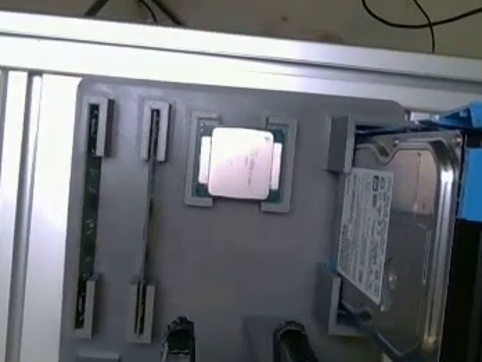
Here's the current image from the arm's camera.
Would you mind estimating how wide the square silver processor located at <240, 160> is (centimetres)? 4.8 centimetres
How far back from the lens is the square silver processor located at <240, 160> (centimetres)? 32.9 centimetres
